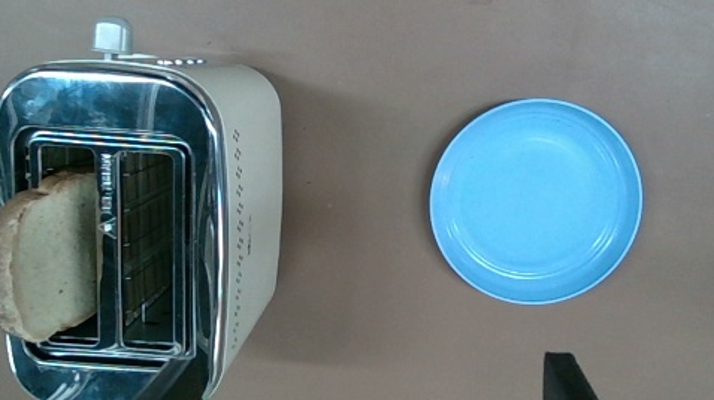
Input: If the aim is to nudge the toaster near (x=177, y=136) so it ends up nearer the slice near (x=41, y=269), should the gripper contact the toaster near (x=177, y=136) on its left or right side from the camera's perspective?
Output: Right.
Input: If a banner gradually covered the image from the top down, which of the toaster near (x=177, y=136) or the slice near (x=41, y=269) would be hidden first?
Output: The toaster.
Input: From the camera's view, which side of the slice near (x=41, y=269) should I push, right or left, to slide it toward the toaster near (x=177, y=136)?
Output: Left.
